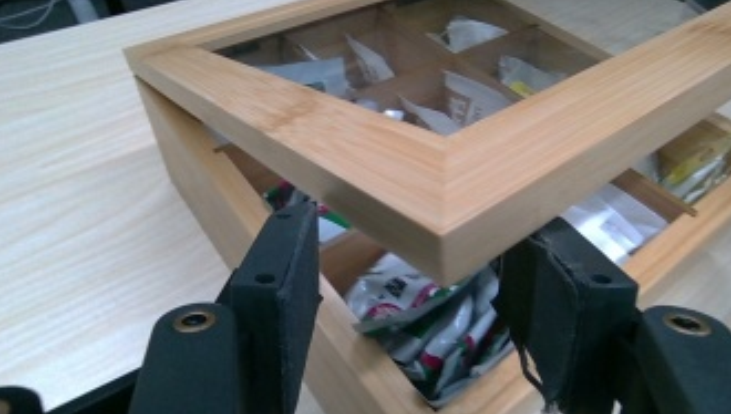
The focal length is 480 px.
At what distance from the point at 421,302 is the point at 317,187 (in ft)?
0.216

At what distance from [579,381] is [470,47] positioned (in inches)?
9.29

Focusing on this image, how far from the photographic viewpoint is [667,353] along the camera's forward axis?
0.198 ft

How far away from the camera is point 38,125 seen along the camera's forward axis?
0.332m

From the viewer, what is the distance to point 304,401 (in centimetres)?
20.8

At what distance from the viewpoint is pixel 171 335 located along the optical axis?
0.066m

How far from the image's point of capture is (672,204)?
193mm

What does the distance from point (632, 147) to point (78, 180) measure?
1.002 ft

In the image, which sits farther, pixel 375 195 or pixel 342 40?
pixel 342 40

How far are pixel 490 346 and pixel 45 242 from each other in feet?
0.801

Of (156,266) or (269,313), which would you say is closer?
(269,313)

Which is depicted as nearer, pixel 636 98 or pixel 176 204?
pixel 636 98

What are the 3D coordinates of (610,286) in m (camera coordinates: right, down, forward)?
(0.036, 0.012, 0.070)

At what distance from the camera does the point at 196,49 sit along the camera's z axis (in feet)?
0.740

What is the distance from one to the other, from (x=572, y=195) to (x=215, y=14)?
43.9 cm

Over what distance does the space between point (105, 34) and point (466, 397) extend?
0.430m

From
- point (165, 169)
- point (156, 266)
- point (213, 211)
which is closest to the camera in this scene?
point (213, 211)

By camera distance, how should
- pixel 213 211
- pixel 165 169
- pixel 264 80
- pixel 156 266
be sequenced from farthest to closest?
1. pixel 165 169
2. pixel 156 266
3. pixel 213 211
4. pixel 264 80

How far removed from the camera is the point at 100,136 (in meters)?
0.326

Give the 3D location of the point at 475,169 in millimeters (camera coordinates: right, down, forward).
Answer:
(20, -7, 86)

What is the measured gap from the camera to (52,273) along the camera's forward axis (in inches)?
9.83

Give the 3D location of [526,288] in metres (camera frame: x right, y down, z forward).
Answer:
(0.029, 0.015, 0.087)

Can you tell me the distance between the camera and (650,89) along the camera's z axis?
103mm
